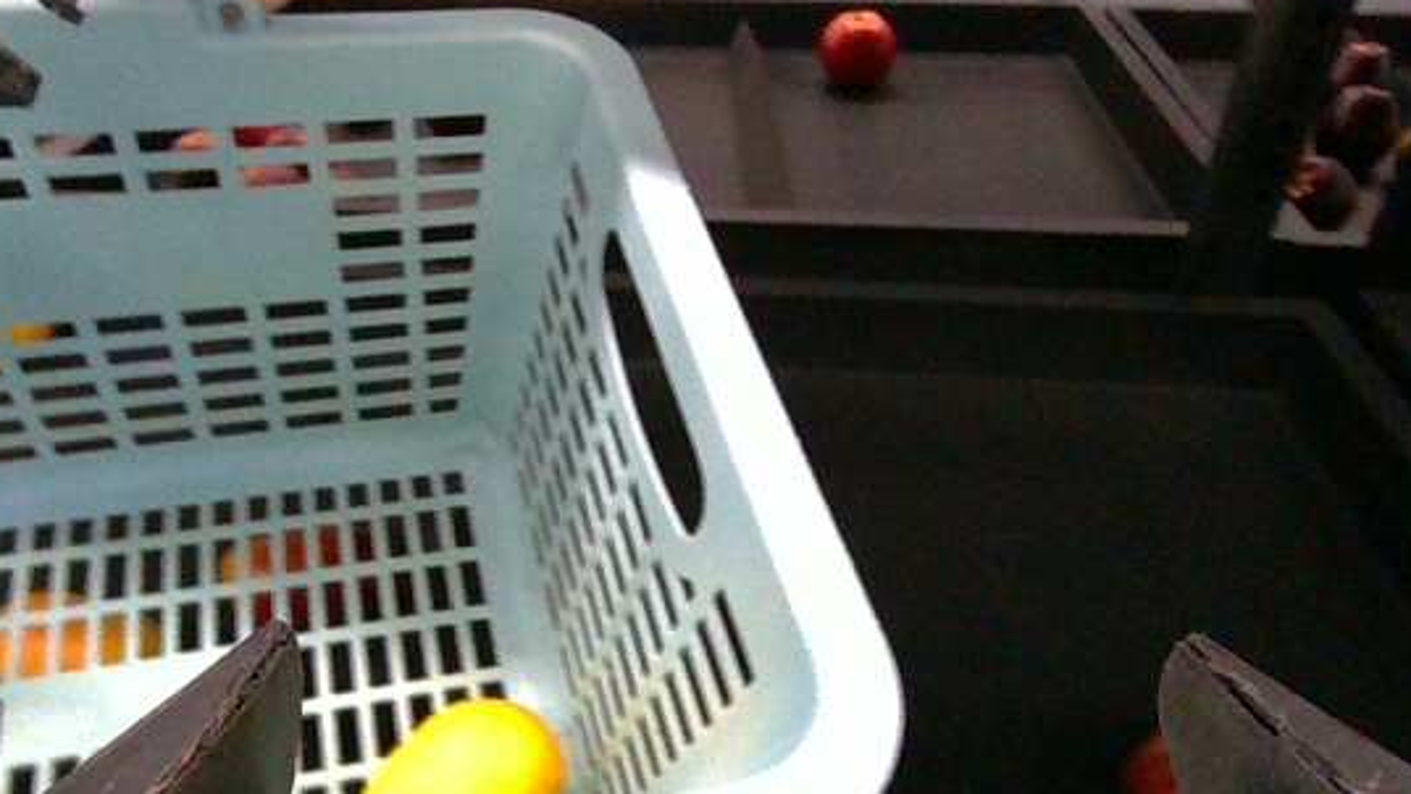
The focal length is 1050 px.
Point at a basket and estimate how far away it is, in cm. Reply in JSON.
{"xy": [342, 361], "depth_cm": 42.3}
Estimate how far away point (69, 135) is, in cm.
32.7
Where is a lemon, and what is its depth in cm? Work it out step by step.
Position in the image: (482, 769)
Endpoints: (364, 793), (561, 747)
Span in the image = sqrt((561 - 364)^2 + (793 - 747)^2) = 202 px
Real span: about 6.3 cm
Distance from the camera = focal length * real span / span in the image = 1050 * 6.3 / 202 = 32.7 cm
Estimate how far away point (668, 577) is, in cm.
29.3
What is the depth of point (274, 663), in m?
0.091
